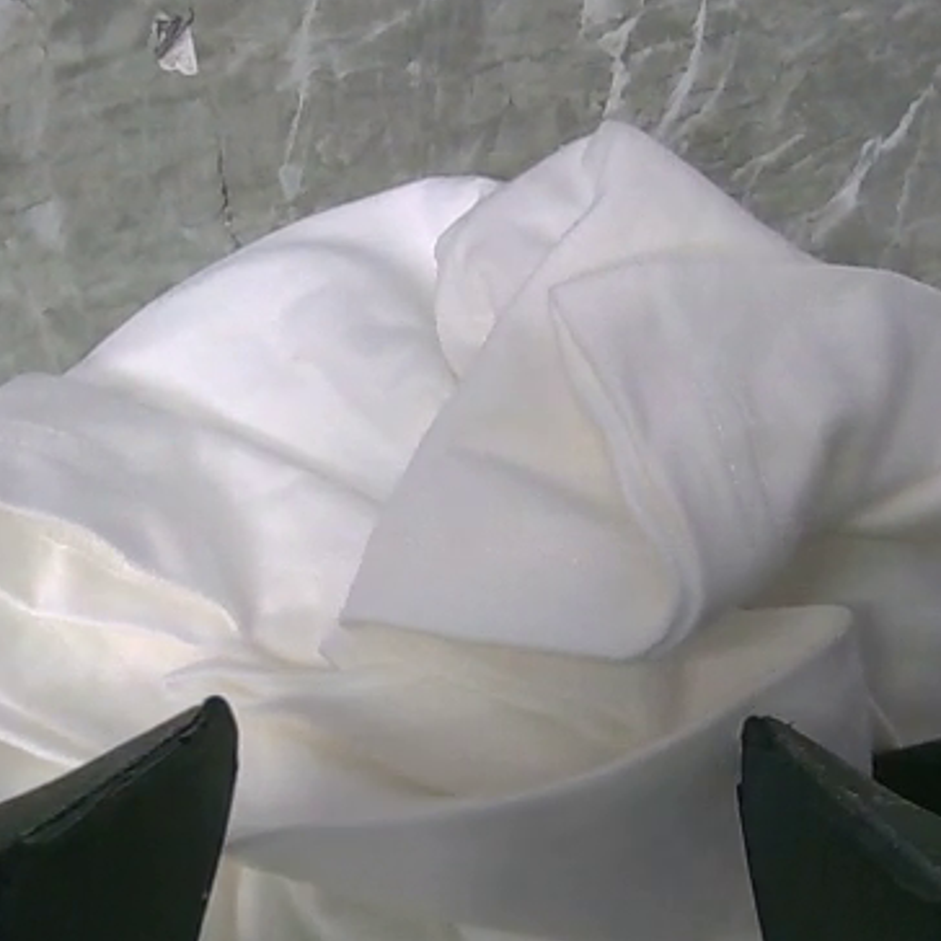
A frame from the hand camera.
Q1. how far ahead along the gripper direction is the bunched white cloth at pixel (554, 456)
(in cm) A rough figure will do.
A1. around 4 cm

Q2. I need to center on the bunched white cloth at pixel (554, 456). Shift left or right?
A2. right

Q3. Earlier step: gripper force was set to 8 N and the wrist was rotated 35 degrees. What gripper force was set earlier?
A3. 8 N

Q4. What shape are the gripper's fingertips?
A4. They taper to narrow, rounded tips.

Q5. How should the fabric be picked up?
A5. Pinch a raised fold gently between the jaws and lift slowly.

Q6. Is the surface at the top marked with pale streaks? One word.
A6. Yes

